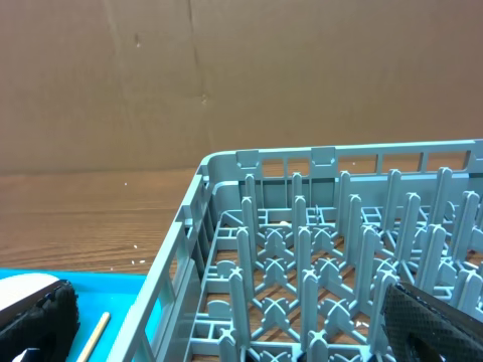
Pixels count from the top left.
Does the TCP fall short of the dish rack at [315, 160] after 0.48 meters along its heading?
No

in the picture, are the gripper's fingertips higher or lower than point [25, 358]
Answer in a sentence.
The gripper's fingertips are higher in the picture.

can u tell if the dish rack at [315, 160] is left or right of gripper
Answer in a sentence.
Measured against the claw, the dish rack at [315, 160] lies right.

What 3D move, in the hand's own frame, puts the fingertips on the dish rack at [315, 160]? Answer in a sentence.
Using the gripper's own axes, the move from the fingertips to the dish rack at [315, 160] is 0.104 meters right, 0.077 meters down and 0.312 meters forward.

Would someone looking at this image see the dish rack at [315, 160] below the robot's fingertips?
No.

